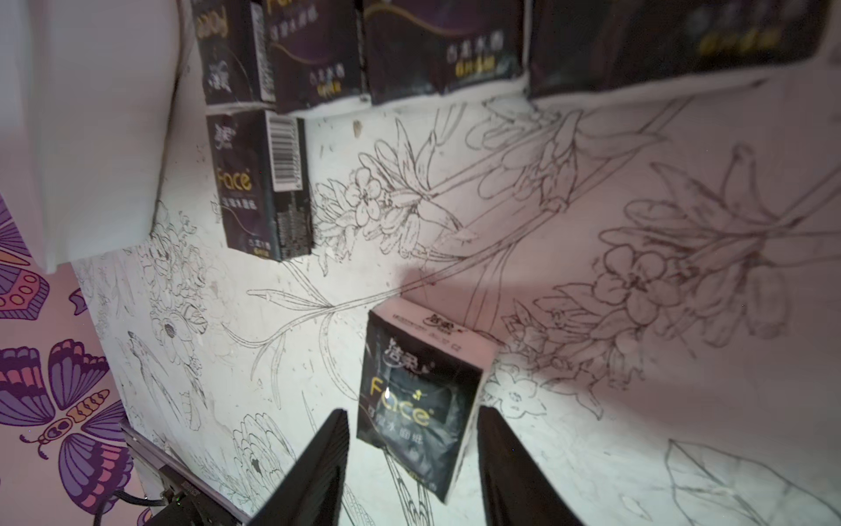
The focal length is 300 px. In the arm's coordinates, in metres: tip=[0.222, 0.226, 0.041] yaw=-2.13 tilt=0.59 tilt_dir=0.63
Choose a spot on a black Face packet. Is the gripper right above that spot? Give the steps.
Black Face packet: at (421, 386)
Going straight down, the gripper lands at: (430, 406)
Offset right in the picture ≈ -0.004 m
Offset up in the picture ≈ 0.006 m
Picture right, in the arm's axes = (cos(yaw), sin(yaw)) = (cos(-2.13), sin(-2.13)) = (-0.531, -0.848)
Picture up, in the arm's axes = (-sin(yaw), cos(yaw)) = (0.848, -0.531)
Move = offset right × picture right + offset up × picture up = -0.004 × (-0.531, -0.848) + 0.006 × (0.848, -0.531) = (0.007, 0.000) m
Target = tip + move = (0.222, 0.226) + (0.007, 0.000) = (0.229, 0.226) m
Distance to move = √(0.007² + 0.000²) = 0.007 m
Lined up (within 0.02 m)? 0.007 < 0.02, so yes
